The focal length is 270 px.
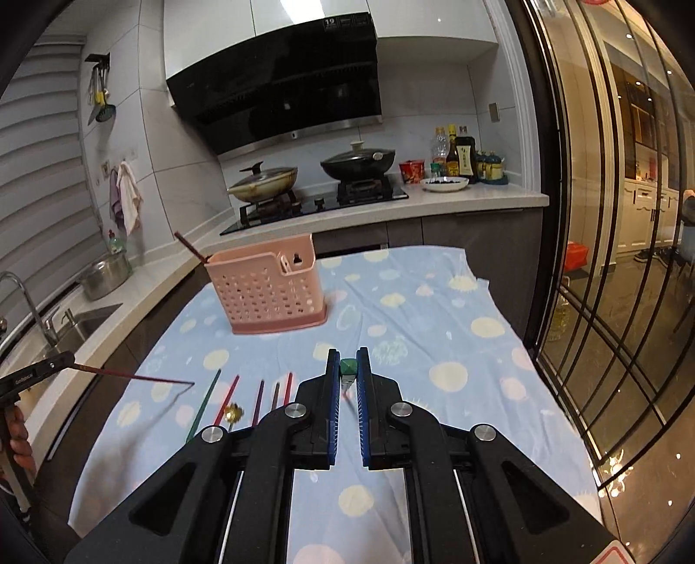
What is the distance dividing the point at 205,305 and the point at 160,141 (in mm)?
792

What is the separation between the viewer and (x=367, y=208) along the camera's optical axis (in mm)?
881

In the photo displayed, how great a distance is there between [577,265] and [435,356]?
129.1 cm

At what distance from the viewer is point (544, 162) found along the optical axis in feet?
2.415

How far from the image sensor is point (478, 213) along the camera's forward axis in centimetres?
83.3

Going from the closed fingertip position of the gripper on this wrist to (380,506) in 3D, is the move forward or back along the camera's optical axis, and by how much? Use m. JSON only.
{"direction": "forward", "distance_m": 0.059}

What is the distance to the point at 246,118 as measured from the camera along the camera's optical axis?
1044 millimetres

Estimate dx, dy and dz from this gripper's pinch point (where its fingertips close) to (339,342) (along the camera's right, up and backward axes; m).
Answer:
(-0.016, -0.041, -0.282)

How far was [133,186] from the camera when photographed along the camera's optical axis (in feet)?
2.500

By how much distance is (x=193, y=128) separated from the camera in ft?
3.278

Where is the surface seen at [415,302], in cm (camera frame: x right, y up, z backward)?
(11.7, -1.9, -46.7)

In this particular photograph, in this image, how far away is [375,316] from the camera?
1.485 feet

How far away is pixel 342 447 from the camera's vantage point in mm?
255

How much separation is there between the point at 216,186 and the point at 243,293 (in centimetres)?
112.9

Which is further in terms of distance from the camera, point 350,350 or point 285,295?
point 285,295

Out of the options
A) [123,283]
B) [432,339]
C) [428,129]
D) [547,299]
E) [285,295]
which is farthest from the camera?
[428,129]

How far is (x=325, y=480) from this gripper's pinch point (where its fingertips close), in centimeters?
18.1

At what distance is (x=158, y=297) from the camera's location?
647mm

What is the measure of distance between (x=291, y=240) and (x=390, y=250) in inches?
11.36

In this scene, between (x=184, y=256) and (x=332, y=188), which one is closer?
(x=184, y=256)

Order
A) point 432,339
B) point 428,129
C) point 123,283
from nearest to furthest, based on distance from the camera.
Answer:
point 432,339, point 123,283, point 428,129

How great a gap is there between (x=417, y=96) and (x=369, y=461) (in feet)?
4.971

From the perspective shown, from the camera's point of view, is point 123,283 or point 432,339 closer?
point 432,339

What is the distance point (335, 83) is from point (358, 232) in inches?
29.16

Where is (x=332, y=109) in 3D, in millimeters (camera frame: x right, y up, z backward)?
(-77, 865, -1060)

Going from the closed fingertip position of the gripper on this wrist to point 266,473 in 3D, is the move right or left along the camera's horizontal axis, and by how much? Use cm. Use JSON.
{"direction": "left", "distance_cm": 2.1}

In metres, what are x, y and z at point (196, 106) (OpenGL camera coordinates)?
(-0.677, 0.820, -0.833)
